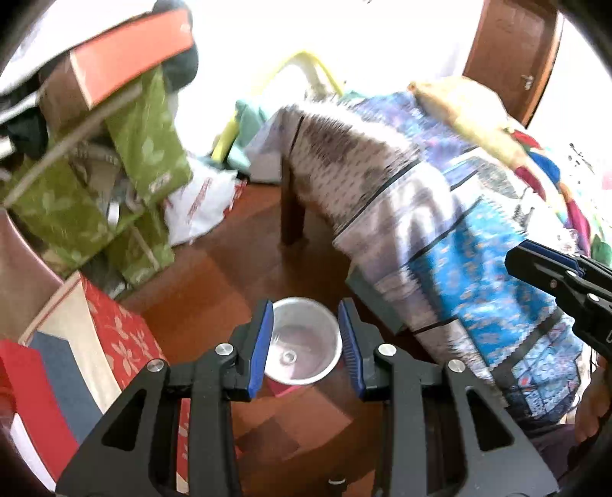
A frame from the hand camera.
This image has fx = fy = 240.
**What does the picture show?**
A black and blue gripper is held over a white round container in a room with a reddish-brown floor, a bed with patterned covers and a green leaf-print storage unit.

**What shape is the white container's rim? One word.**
Round

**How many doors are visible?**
There is one door.

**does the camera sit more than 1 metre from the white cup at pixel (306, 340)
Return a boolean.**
false

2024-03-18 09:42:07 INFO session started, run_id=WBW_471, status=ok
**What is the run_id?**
WBW_471

